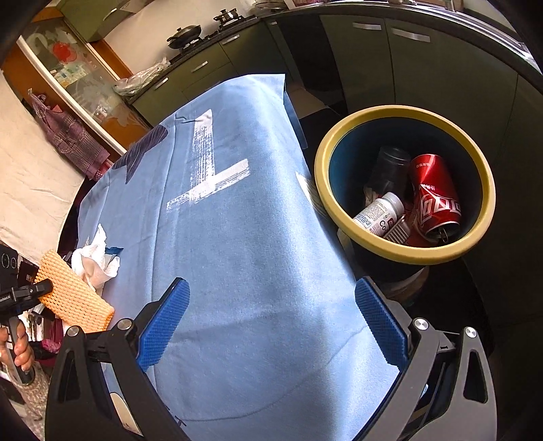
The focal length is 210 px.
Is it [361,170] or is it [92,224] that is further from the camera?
[92,224]

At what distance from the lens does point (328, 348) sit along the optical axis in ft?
0.362

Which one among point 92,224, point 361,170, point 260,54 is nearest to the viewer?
point 361,170

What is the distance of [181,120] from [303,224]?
13.26 inches

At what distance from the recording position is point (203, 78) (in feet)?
4.324

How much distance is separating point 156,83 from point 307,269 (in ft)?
5.988

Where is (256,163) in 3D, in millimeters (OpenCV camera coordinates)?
(-12, -62, 206)

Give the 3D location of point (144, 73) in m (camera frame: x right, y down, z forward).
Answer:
(-1.006, -1.225, 1.142)

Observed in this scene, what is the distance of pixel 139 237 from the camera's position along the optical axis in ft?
0.797

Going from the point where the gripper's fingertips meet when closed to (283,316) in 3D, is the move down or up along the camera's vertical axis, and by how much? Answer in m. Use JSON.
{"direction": "down", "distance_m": 0.024}

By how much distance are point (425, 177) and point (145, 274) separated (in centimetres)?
36.6

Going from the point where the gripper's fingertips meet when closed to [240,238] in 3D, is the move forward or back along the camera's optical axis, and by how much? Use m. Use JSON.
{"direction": "forward", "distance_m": 0.042}

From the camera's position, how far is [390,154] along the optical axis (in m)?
0.257

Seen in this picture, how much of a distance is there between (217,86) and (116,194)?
315 mm

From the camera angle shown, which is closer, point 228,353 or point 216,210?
point 228,353

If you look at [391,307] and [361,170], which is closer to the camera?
[391,307]

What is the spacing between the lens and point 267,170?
19.5cm

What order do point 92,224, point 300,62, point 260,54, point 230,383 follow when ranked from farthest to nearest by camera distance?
point 260,54
point 300,62
point 92,224
point 230,383

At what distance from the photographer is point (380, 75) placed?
0.505m

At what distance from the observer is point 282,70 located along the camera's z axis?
1422mm

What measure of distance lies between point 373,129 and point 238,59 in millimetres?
1589

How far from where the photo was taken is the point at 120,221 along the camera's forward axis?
0.299m

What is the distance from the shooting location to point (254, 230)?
0.554 ft

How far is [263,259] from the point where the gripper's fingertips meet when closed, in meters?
0.027

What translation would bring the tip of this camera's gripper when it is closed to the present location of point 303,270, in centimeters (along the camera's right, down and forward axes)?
(2.3, -0.5, 0.9)

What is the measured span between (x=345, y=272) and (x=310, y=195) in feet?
0.269

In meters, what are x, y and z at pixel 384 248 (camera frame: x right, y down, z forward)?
(0.100, 0.021, 0.160)
